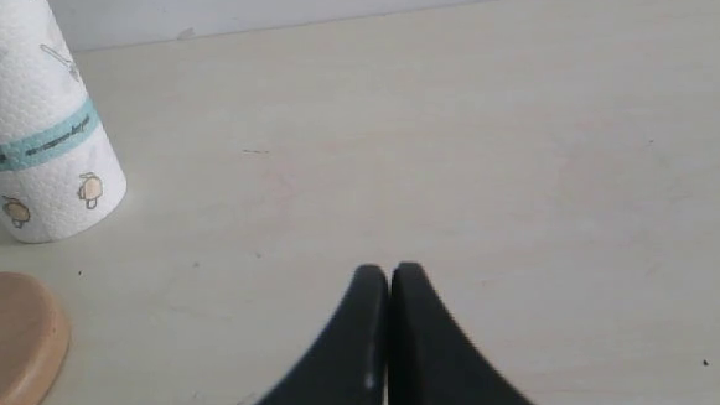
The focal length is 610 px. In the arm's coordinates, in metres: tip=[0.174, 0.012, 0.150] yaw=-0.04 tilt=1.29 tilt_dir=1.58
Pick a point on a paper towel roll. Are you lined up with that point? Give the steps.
Paper towel roll: pixel (61, 176)
Where the gripper would land if lowered straight down: below the image
Gap right in the image: about -0.234 m
Gap up in the image: about 0.231 m
Image right, in the arm's axes = (cos(yaw), sin(yaw)) = (cos(-0.04), sin(-0.04)) = (0.999, -0.040)
Image up, in the arm's axes = (-sin(yaw), cos(yaw)) = (0.040, 0.999)
Move = gap right * image right + gap up * image up = -0.234 * (0.999, -0.040) + 0.231 * (0.040, 0.999) = (-0.225, 0.240) m
Goal = tip + move = (0.174, 0.012) + (-0.225, 0.240) = (-0.051, 0.252) m
Distance to move = sqrt((-0.225)^2 + 0.240^2) = 0.329 m
Lined up (within 0.02 m)? 0.329 >= 0.02, so no
